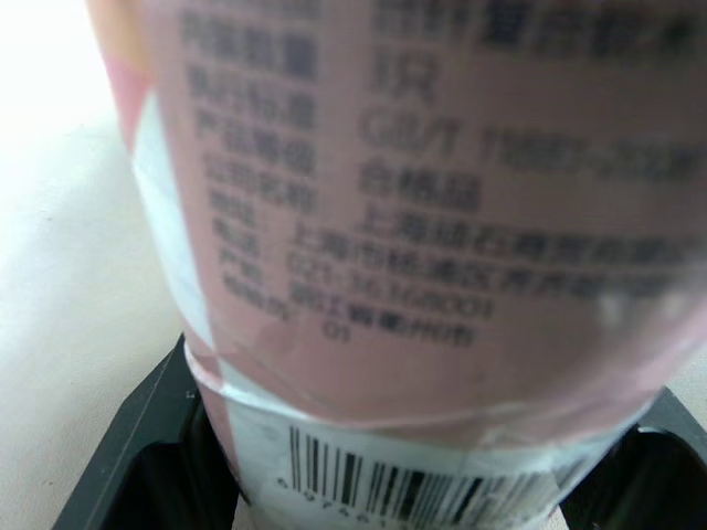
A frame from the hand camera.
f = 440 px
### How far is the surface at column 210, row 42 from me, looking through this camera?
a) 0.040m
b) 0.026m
a

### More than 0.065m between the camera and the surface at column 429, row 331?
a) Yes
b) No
b

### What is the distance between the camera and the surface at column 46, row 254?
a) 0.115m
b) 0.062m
a

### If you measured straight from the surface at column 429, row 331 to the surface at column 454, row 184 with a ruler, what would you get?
0.016m

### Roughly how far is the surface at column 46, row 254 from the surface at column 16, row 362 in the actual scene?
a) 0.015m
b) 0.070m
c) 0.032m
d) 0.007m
c

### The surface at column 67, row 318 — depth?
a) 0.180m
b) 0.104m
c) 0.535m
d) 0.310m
b

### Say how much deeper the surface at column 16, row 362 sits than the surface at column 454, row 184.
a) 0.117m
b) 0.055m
b

